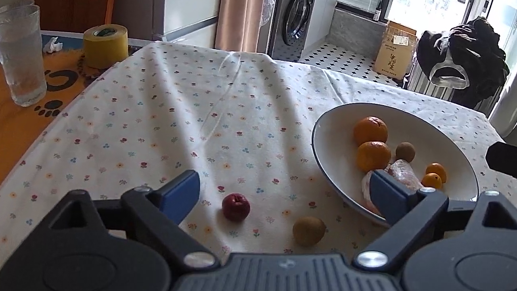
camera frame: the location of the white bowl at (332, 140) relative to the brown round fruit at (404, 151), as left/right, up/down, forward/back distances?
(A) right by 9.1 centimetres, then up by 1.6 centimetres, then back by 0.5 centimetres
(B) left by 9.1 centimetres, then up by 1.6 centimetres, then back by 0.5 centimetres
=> (B)
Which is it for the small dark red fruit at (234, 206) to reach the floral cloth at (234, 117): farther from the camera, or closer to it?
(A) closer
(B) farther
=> (B)
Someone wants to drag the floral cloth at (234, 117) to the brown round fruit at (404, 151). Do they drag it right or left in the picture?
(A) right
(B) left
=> (A)
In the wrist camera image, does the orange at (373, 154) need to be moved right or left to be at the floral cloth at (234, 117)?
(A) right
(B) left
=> (B)
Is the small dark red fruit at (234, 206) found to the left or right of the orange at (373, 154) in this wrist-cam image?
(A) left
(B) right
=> (A)
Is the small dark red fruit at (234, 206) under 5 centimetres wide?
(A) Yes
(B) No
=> (A)
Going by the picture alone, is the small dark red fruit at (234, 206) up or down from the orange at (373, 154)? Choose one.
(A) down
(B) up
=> (A)
